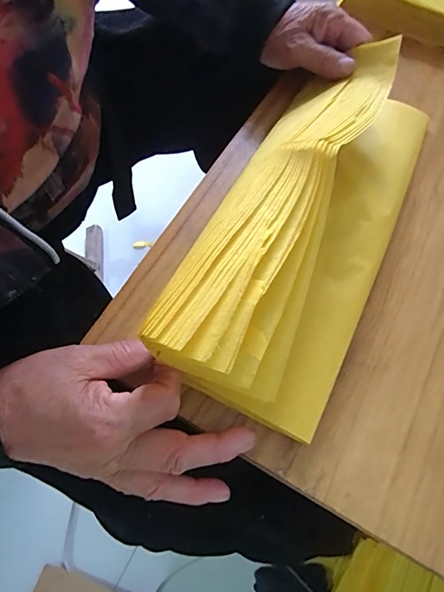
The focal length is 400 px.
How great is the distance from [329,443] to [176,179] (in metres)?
0.635

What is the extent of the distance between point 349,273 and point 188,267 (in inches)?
4.88

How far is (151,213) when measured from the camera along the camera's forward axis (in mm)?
805

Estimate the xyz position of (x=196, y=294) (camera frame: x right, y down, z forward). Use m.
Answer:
(-0.014, -0.001, 0.219)

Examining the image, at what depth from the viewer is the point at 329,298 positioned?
27.8 centimetres

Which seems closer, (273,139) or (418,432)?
(418,432)

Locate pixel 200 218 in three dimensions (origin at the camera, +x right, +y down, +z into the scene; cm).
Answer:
(-1.7, -6.2, 32.0)

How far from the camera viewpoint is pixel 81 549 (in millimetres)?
609

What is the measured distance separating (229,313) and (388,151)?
0.230 m

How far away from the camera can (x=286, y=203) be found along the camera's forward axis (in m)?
0.253

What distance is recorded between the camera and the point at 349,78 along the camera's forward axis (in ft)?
1.110

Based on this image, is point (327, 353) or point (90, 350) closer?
point (90, 350)

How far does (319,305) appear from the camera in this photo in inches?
10.81

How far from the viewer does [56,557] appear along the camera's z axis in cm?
59.7

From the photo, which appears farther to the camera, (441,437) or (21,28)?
(441,437)

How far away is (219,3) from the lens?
33.6cm

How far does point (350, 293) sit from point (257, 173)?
106 millimetres

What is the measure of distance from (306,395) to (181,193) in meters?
0.615

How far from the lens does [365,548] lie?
1.827ft

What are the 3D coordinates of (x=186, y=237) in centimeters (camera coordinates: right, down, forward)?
(-2.8, -4.6, 31.3)

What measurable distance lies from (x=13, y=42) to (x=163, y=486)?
26.7 cm

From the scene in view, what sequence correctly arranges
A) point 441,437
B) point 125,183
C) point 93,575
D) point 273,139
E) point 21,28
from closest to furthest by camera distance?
point 21,28, point 441,437, point 273,139, point 125,183, point 93,575

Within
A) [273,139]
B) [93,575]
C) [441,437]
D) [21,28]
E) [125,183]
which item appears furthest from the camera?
[93,575]
